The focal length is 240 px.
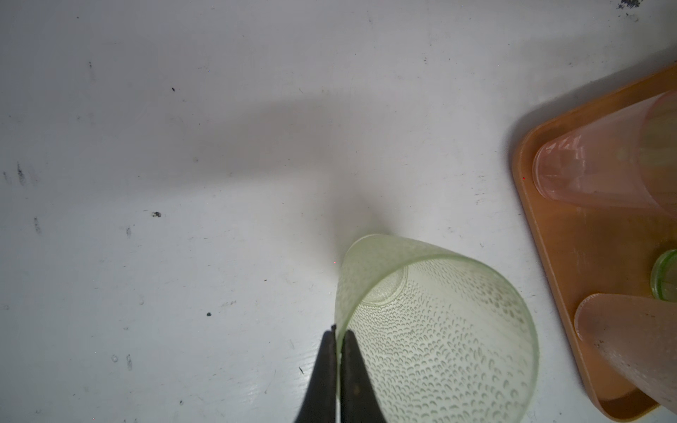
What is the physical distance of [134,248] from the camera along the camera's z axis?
18.5 centimetres

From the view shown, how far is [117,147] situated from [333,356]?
21.6cm

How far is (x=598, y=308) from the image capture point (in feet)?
0.67

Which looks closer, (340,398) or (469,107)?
(340,398)

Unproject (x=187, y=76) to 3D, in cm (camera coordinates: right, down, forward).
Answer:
(-11.8, -9.5, 18.7)

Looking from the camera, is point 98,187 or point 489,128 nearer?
point 98,187

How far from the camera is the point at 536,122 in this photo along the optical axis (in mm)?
216

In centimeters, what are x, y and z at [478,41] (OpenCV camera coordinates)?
(12.4, -13.5, 20.9)

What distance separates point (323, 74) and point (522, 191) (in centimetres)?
19.4

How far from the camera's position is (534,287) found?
21.8 centimetres

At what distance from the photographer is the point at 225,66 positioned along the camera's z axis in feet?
0.62

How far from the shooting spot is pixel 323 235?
0.20 meters

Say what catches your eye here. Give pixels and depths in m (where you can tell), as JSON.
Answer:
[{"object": "tray", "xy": [586, 249], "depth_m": 0.219}, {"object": "green glass", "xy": [439, 348]}]

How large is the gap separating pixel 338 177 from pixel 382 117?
6.1 centimetres

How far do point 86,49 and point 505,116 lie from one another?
0.34 meters

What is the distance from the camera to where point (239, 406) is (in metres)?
0.20

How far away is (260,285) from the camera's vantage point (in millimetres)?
194

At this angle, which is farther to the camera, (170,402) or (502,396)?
(170,402)
